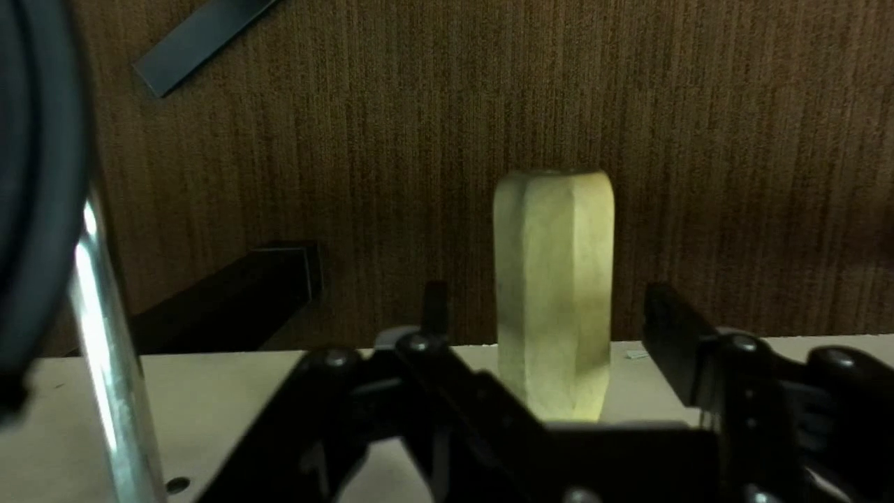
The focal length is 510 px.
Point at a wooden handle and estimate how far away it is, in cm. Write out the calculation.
Location: (556, 286)
Edge pixels: (496, 296), (611, 296)
Apparent size = 611 − 496 = 115 px
True size ≈ 3.2 cm
Depth = focal length × true size / apparent size = 510 × 3.2 / 115 = 14.2 cm
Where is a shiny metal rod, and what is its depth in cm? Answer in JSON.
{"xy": [115, 364], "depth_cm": 16.7}
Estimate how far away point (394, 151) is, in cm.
96.7
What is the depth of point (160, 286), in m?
1.06
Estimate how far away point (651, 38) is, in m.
0.90
